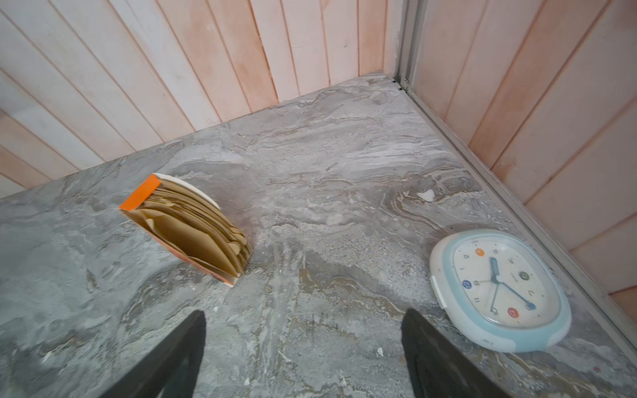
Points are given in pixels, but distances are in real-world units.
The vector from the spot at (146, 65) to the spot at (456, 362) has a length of 54.8 centimetres.
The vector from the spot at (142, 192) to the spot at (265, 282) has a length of 17.9 centimetres.
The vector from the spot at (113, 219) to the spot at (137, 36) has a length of 30.4 centimetres.
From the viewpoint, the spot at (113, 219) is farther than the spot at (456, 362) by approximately 34.8 centimetres.
